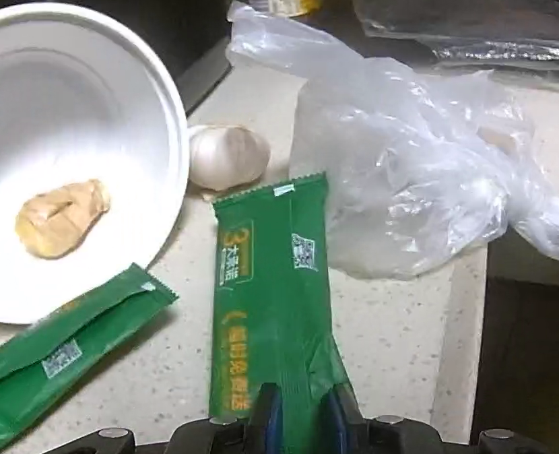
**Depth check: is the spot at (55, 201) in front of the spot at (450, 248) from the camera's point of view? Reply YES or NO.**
NO.

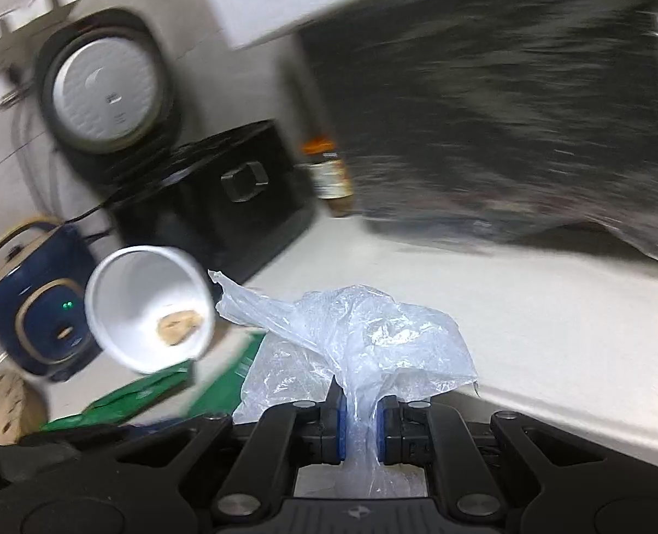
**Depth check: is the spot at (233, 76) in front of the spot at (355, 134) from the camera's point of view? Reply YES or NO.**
NO.

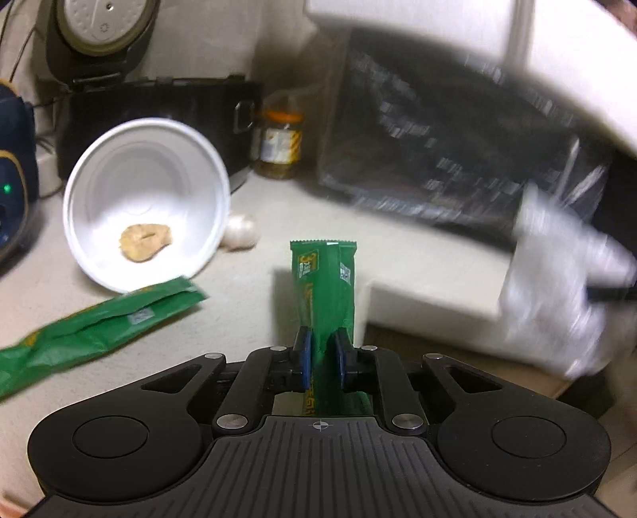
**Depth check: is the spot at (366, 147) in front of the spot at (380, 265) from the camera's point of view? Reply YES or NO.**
NO.

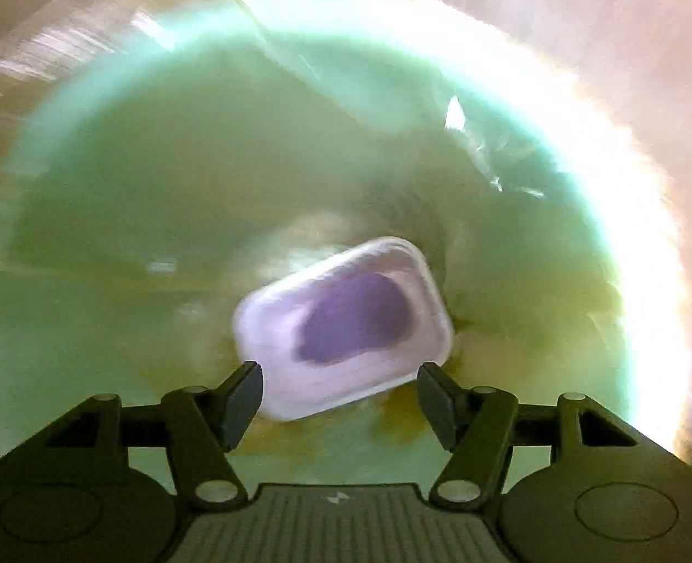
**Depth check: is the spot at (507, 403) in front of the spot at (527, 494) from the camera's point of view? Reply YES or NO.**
NO.

